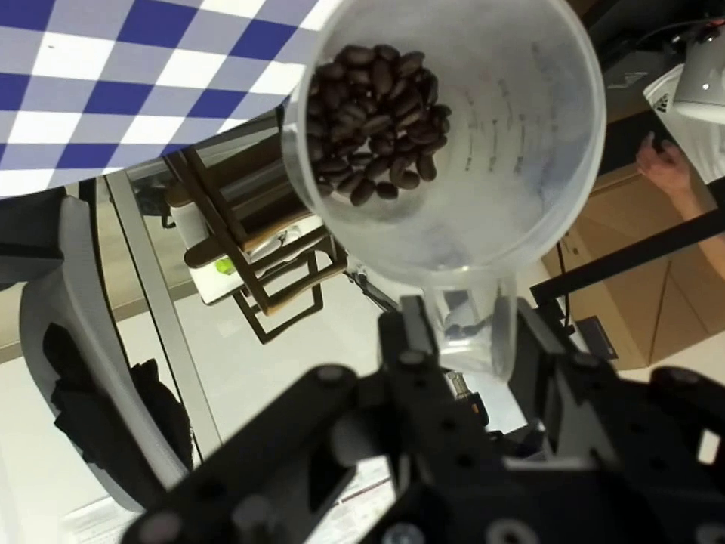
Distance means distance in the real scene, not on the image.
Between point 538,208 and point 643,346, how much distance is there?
189.4 centimetres

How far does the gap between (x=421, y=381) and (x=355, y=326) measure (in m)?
2.649

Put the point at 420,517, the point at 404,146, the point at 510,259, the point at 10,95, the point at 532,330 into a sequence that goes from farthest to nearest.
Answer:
the point at 10,95, the point at 404,146, the point at 510,259, the point at 532,330, the point at 420,517

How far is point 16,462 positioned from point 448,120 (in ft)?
10.269

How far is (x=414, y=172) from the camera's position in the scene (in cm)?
21.5

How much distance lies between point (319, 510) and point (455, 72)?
146 millimetres

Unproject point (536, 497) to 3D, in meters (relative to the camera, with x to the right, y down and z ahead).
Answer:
(0.028, 0.037, 0.091)

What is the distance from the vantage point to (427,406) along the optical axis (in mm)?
107

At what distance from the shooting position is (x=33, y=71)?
0.343 m

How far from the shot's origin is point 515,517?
7.6 cm

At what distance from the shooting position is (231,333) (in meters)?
2.649

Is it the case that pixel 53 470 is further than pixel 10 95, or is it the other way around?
pixel 53 470

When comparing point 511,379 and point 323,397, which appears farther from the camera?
point 511,379

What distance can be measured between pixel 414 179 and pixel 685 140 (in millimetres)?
1399

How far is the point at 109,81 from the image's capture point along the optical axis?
379mm

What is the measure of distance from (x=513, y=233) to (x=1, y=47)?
0.314 metres

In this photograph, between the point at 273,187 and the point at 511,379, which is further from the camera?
the point at 273,187

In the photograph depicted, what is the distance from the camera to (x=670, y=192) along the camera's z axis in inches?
56.83

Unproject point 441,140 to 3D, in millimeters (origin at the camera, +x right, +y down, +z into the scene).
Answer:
(29, -49, 207)

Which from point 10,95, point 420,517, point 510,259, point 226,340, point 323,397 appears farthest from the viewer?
point 226,340

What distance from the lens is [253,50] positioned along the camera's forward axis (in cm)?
41.1

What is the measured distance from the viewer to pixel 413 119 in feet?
0.656

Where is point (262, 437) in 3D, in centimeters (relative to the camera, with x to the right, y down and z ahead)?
(-1.8, 3.0, 10.1)
